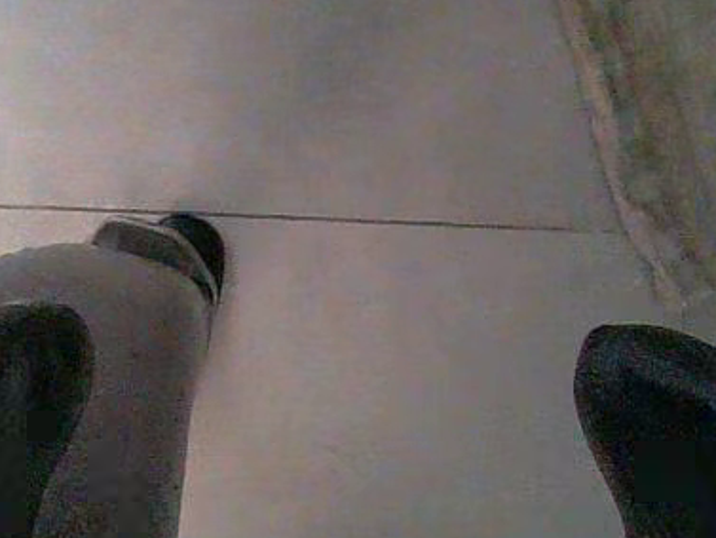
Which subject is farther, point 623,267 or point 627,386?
point 623,267

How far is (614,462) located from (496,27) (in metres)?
0.569

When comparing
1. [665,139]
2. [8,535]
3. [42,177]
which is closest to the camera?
[8,535]

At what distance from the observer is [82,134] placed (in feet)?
1.895

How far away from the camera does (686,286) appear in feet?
2.160

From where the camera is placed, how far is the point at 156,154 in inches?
23.12

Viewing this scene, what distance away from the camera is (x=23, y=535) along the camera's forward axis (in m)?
0.083

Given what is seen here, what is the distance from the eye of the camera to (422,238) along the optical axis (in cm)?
62.8

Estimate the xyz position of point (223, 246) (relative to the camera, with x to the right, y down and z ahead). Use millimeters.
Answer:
(-108, -18, 605)

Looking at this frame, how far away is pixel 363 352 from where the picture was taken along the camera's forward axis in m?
0.632

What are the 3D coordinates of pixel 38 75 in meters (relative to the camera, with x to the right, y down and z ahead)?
(-0.244, -0.149, 0.567)

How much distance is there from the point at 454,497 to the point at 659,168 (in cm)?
31.9

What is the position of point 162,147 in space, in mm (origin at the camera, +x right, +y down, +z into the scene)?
(-152, -95, 587)

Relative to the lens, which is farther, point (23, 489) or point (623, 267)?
point (623, 267)

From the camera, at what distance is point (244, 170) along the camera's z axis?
0.598 metres

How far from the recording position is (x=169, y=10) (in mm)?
574

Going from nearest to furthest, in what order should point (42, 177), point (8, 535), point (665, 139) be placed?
1. point (8, 535)
2. point (42, 177)
3. point (665, 139)

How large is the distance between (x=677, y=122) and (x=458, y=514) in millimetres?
369

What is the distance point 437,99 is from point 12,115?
1.086 feet

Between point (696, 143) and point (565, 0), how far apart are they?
16.0 cm

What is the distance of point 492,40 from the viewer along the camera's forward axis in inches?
24.39

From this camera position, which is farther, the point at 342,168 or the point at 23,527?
the point at 342,168
